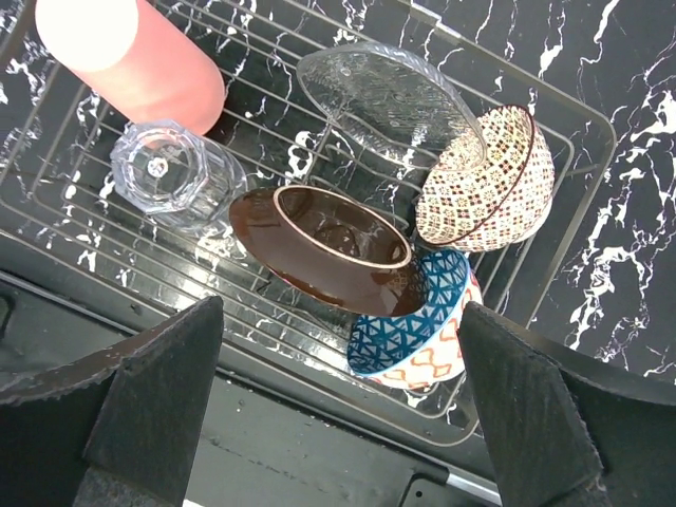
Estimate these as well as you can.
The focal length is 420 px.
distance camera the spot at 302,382 15.4 inches
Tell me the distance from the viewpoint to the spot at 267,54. 15.4 inches
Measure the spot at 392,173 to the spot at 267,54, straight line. 6.5 inches
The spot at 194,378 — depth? 4.8 inches
